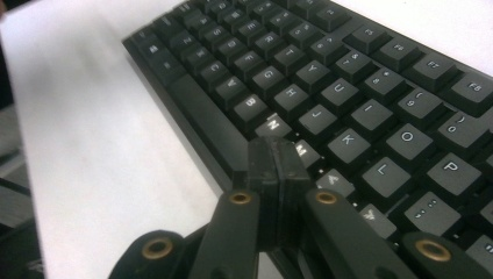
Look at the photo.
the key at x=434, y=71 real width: 0.018 m.
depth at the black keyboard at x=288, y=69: 0.140 m.
